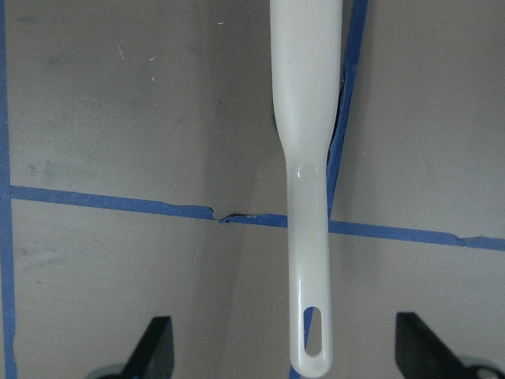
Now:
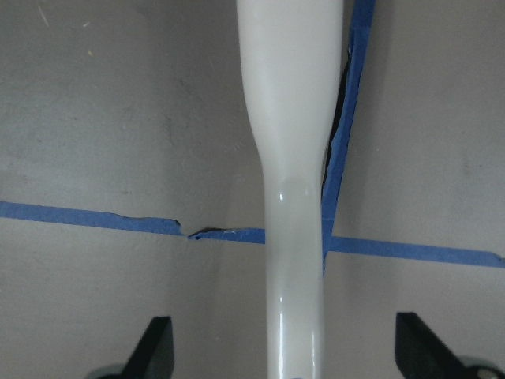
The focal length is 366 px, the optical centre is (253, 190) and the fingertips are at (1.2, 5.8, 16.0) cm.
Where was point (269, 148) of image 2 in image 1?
[290, 142]
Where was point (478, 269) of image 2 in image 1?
[442, 247]
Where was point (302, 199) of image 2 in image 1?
[314, 181]
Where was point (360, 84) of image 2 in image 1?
[350, 104]
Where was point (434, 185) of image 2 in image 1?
[406, 180]
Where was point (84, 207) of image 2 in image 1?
[139, 196]
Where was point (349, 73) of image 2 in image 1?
[342, 97]
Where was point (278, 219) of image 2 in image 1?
[297, 199]
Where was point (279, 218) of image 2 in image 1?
[297, 198]
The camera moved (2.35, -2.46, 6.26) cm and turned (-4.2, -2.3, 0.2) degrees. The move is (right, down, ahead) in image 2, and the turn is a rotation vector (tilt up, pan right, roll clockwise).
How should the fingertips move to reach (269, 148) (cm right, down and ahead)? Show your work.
In image 1: (290, 142)
Lens distortion: small
Without the rotation = (290, 142) rotated by (4.2, 2.3, -0.2) degrees = (305, 114)
Parallax in x = 305 − 269 = 36 px
Pixels from centre = 305 − 253 = 52 px
Depth = (focal length × move right − pixels from centre × move ahead) ÷ parallax = (366 × 2.35 − 52 × 6.26) ÷ 36 = (860.1 − 325.52) ÷ 36 = 534.58 ÷ 36 = 14.8 cm
Right of the camera = (x − centre x) × depth ÷ focal length = (269 − 253) × 14.8 ÷ 366 = 0.6 cm
Down from the camera = (y − centre y) × depth ÷ focal length = (148 − 190) × 14.8 ÷ 366 = -1.7 cm
Offset = (right, down, depth) − fingertips = (0.6, -1.7, 14.8) − (1.2, 5.8, 16.0) = (-0.6, -7.5, -1.2) cm
Between the fingers? no
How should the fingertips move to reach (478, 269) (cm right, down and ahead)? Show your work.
In image 1: (442, 247)
Lens distortion: small
Without the rotation = (442, 247) rotated by (4.2, 2.3, -0.2) degrees = (459, 220)
Parallax in y = 220 − 269 = -49 px
Pixels from centre = 220 − 190 = 30 px
Depth = (focal length × move down − pixels from centre × move ahead) ÷ parallax = (366 × (-2.46) − 30 × 6.26) ÷ (-49) = (-900.36 − 187.8) ÷ (-49) = -1088.16 ÷ (-49) = 22.2 cm
Right of the camera = (x − centre x) × depth ÷ focal length = (478 − 253) × 22.2 ÷ 366 = 13.6 cm
Down from the camera = (y − centre y) × depth ÷ focal length = (269 − 190) × 22.2 ÷ 366 = 4.8 cm
Offset = (right, down, depth) − fingertips = (13.6, 4.8, 22.2) − (1.2, 5.8, 16.0) = (12.4, -1.0, 6.2) cm
Between the fingers? no
